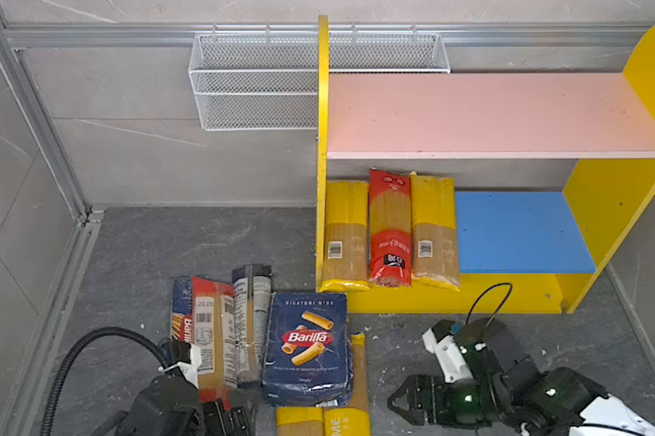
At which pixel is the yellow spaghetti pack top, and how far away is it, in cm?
(346, 206), 99.7 cm
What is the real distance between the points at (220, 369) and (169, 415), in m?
0.363
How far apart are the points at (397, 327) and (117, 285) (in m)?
0.576
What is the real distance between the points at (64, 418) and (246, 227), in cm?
52.4
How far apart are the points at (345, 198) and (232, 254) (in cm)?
29.3
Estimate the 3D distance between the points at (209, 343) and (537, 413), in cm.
56.4
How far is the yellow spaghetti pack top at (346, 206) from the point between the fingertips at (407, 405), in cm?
38.4
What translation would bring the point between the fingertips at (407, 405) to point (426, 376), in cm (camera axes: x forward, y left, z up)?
-8.5, -1.1, 6.3
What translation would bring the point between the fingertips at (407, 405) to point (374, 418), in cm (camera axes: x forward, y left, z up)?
11.1, 3.6, -5.5
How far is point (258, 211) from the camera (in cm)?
122.3
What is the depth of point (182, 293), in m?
1.036
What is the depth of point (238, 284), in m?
1.062
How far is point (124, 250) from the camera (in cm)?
115.6
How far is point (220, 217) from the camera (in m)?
1.216
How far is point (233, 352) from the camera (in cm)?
95.7
